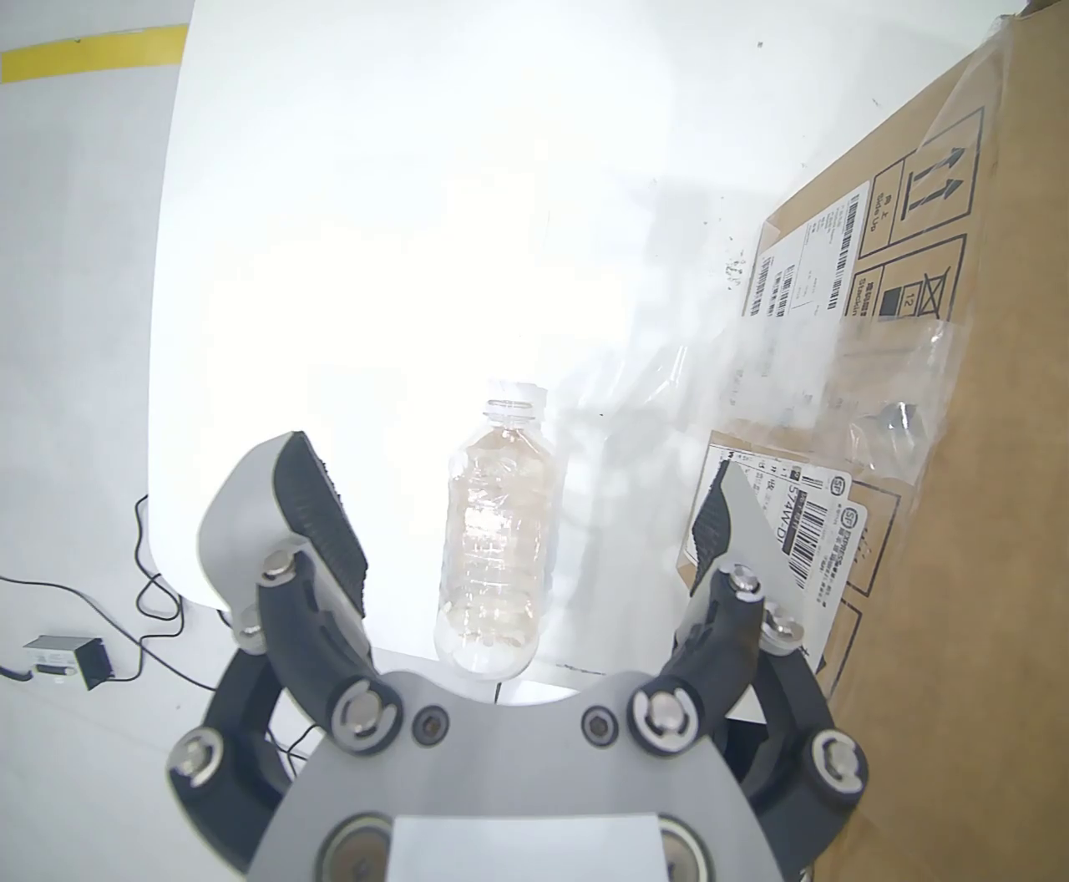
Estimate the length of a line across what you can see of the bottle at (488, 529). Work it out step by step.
Actual span ≈ 6.9 cm
Endpoints: (447, 525), (549, 536)
Apparent span = √((549 − 447)² + (536 − 525)²) = 103 px
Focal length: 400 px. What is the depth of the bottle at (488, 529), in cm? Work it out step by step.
Distance = focal length × actual span ÷ apparent span = 400 × 6.9 ÷ 103 = 26.8 cm
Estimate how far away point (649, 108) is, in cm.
23.5
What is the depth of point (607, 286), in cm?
25.6
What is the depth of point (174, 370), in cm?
28.6
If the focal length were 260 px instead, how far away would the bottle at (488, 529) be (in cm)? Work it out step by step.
Distance = focal length × actual span ÷ apparent span = 260 × 6.9 ÷ 103 = 17.4 cm
